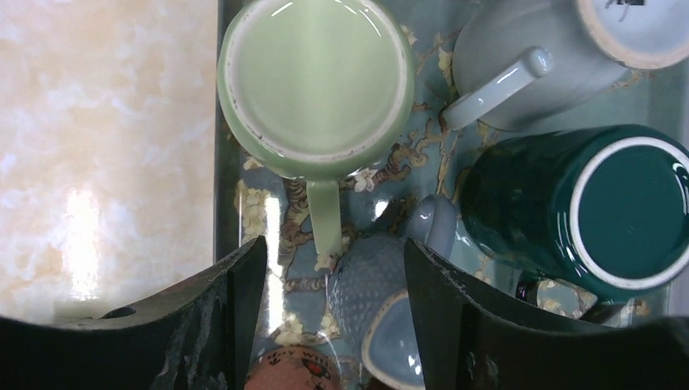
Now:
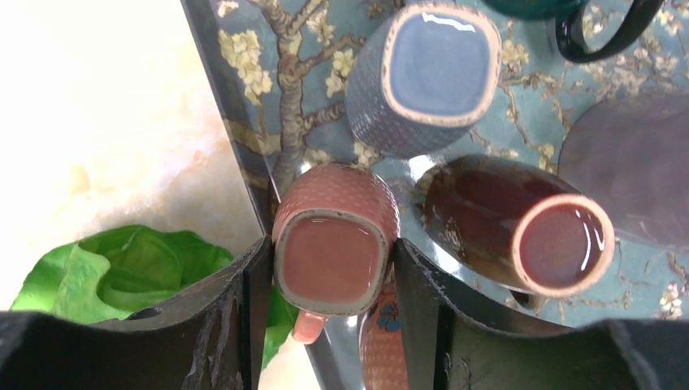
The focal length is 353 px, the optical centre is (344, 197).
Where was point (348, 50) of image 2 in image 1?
[346, 237]
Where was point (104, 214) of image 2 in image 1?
[63, 301]
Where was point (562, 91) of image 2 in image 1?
hidden
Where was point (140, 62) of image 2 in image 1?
[156, 179]
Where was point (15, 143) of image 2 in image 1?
[1, 209]
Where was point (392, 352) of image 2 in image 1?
out of view
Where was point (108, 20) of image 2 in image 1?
[141, 133]
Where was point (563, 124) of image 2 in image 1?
hidden
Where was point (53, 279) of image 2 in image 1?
out of view
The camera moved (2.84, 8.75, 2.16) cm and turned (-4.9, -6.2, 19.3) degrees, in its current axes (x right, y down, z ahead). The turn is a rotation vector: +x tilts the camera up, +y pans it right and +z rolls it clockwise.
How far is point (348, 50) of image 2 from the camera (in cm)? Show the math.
Same point in image 1: (346, 237)
Lens distortion: small
Without the rotation = (346, 237) rotated by (4.9, 6.2, -19.3) degrees = (392, 198)
Parallax in y = 198 - 50 = 148 px
Pixels from centre = 198 - 197 = 1 px
Depth = (focal length × move down - pixels from centre × move ahead) / parallax = (353 × 8.75 - 1 × 2.16) / 148 = (3088.75 - 2.16) / 148 = 3086.59 / 148 = 20.9 cm
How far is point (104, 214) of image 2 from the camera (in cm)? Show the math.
Same point in image 1: (63, 301)
Lens distortion: small
Without the rotation = (63, 301) rotated by (4.9, 6.2, -19.3) degrees = (166, 336)
Parallax in y = 336 - 214 = 122 px
Pixels from centre = 336 - 197 = 139 px
Depth = (focal length × move down - pixels from centre × move ahead) / parallax = (353 × 8.75 - 139 × 2.16) / 122 = (3088.75 - 300.24) / 122 = 2788.51 / 122 = 22.9 cm
